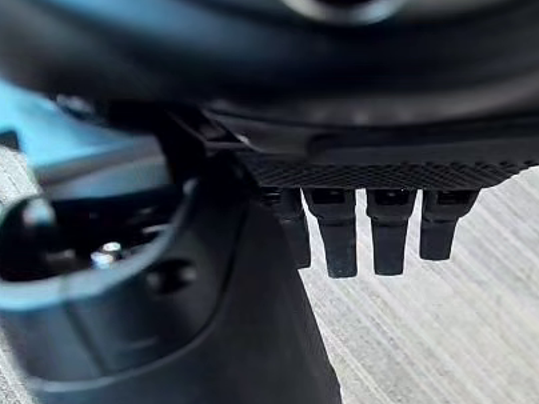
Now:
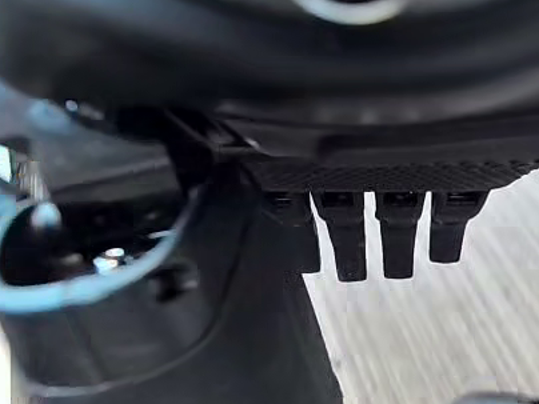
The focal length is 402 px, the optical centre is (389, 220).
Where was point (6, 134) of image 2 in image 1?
moved
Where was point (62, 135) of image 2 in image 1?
moved
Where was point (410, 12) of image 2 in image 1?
moved
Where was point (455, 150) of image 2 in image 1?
on the gripper
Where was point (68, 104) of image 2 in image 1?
moved
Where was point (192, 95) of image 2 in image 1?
on the gripper
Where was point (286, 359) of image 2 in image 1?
on the gripper
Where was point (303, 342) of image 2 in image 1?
on the gripper
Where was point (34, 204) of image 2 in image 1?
on the gripper
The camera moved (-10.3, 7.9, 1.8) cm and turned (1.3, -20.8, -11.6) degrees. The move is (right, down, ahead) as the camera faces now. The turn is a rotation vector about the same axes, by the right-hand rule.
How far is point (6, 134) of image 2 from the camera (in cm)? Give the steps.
Same point in image 1: it moved, so can't triangulate
Estimated depth ≈ 4.4 cm
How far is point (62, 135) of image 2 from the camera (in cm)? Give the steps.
Same point in image 1: it moved, so can't triangulate
Estimated depth ≈ 4.5 cm
